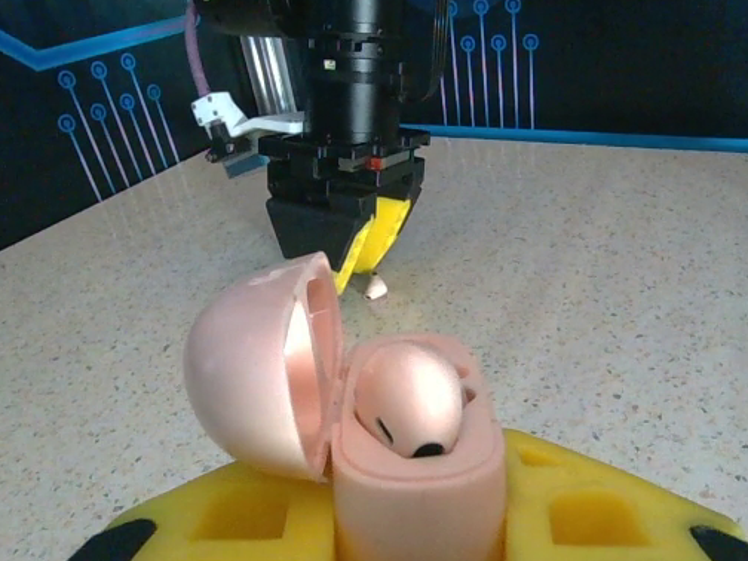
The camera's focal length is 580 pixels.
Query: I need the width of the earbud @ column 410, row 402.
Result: About 1.3 cm, judging by the image.
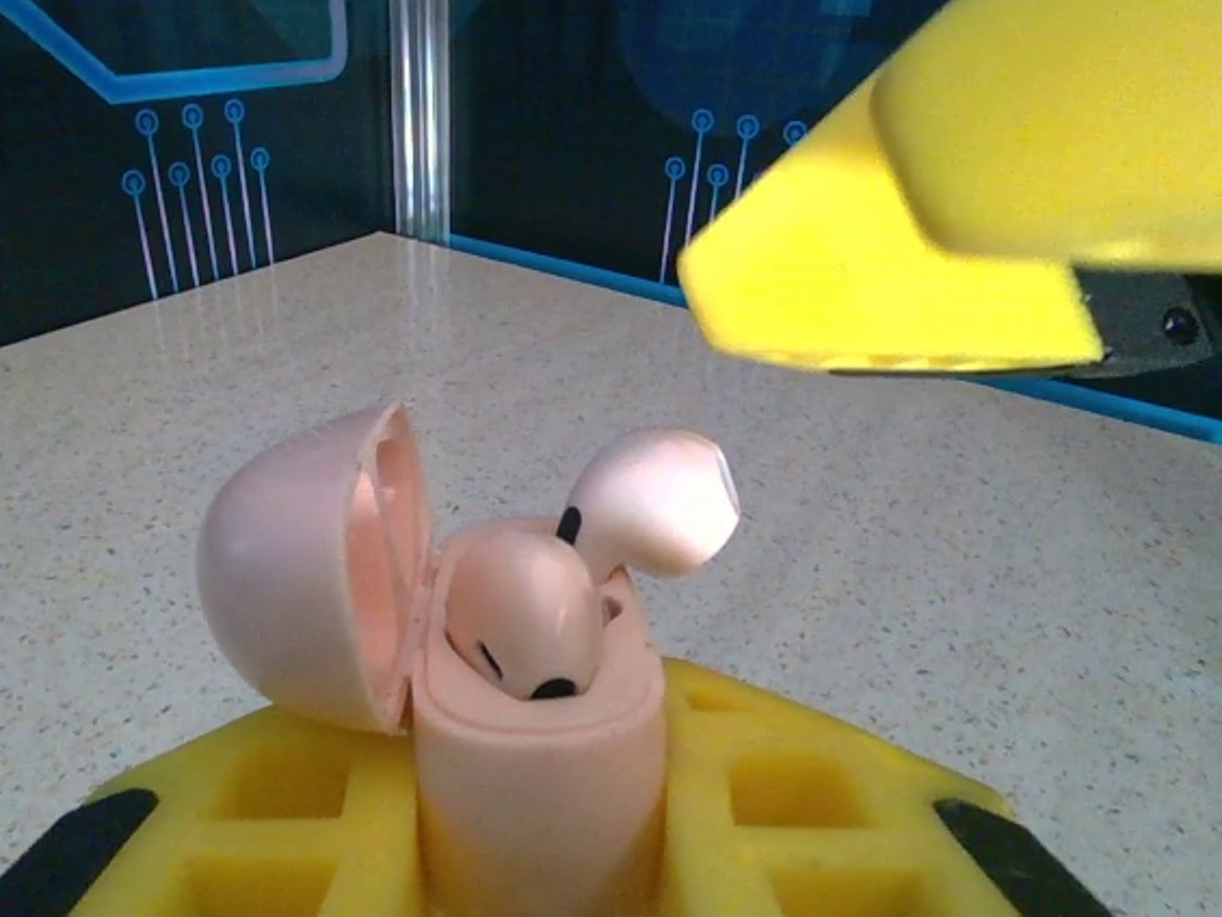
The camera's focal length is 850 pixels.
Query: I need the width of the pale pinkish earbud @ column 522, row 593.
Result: About 1.2 cm, judging by the image.
